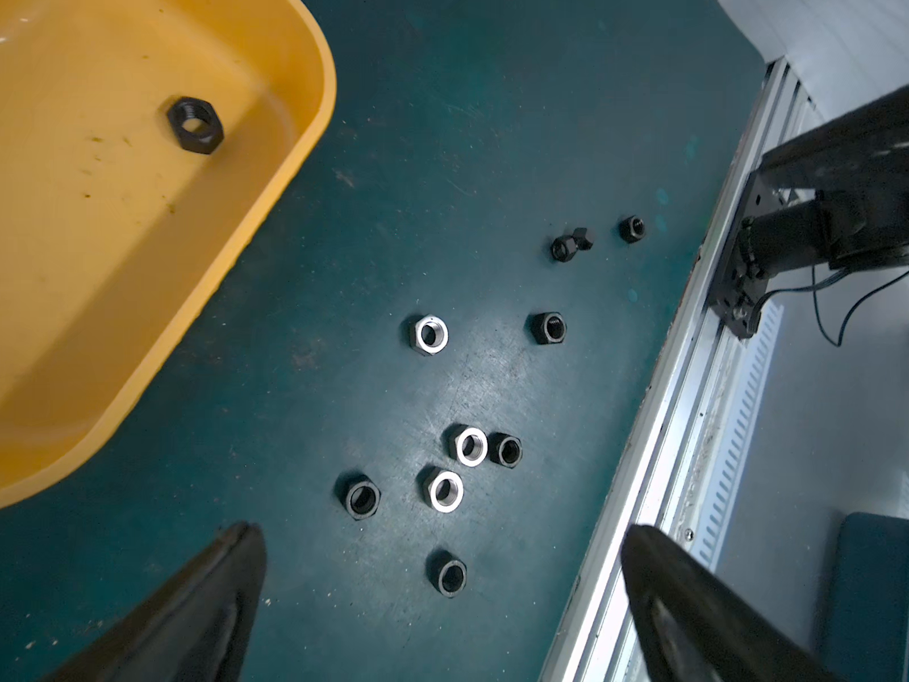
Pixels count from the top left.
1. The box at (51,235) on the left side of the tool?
yes
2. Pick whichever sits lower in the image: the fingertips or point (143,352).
the fingertips
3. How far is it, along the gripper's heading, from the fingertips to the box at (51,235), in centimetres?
about 12.4 centimetres
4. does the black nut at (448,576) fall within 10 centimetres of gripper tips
no
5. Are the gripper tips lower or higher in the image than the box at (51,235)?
lower
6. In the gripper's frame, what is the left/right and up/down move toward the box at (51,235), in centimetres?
left: 19.2 centimetres; up: 4.2 centimetres
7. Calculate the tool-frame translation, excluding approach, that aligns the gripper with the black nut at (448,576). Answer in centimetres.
right: 0.3 centimetres; down: 16.0 centimetres
